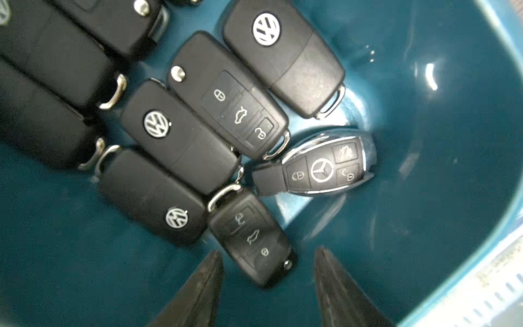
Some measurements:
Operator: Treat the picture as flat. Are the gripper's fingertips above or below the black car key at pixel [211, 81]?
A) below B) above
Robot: A)
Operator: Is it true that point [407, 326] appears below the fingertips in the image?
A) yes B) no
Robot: A)
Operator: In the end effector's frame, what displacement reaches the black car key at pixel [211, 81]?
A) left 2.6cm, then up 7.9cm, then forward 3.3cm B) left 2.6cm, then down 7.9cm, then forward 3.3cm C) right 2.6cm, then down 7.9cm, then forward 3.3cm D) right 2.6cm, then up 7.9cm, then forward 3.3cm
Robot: A)
